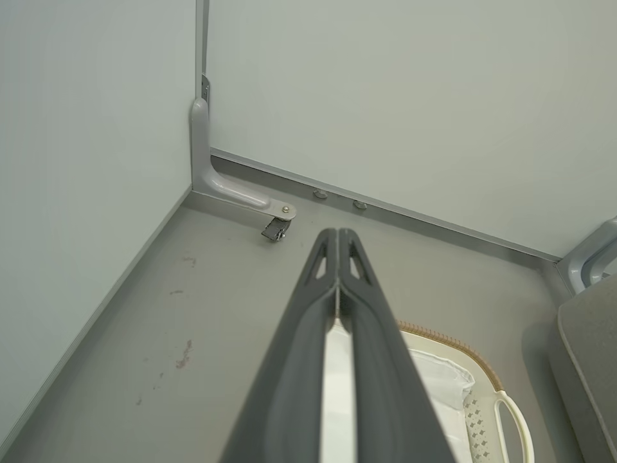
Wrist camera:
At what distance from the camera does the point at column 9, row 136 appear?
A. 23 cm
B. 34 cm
A.
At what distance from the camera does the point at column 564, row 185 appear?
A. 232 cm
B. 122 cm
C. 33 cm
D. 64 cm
D.
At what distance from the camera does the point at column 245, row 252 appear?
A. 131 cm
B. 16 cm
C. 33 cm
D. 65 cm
D.
